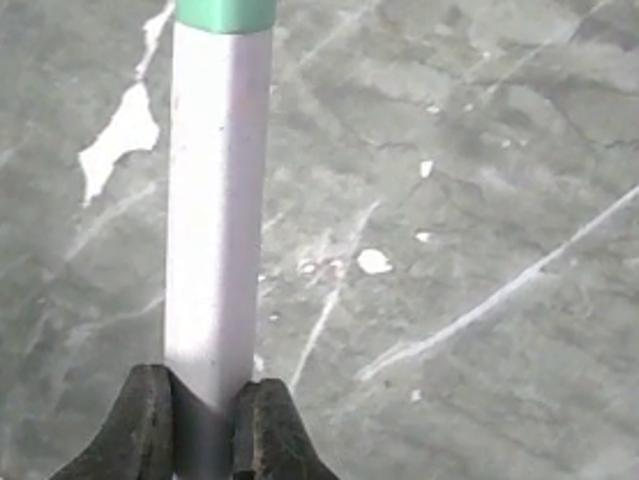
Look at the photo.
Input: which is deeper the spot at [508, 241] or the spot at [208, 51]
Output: the spot at [508, 241]
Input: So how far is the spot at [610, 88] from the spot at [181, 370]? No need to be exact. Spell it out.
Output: six inches
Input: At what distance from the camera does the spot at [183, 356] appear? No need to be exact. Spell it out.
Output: five inches
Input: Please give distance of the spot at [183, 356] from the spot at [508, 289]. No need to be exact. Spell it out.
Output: five inches
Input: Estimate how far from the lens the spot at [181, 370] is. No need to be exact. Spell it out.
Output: five inches
